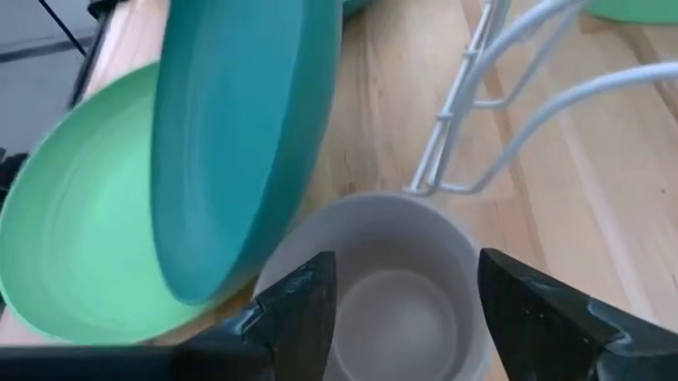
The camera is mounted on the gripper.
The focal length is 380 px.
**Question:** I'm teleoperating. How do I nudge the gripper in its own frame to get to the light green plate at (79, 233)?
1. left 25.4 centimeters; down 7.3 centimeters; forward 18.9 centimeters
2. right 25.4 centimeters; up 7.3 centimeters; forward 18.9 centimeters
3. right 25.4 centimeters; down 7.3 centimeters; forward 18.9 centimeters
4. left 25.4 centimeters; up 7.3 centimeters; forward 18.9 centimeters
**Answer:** 1

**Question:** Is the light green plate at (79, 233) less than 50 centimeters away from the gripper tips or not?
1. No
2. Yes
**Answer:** 2

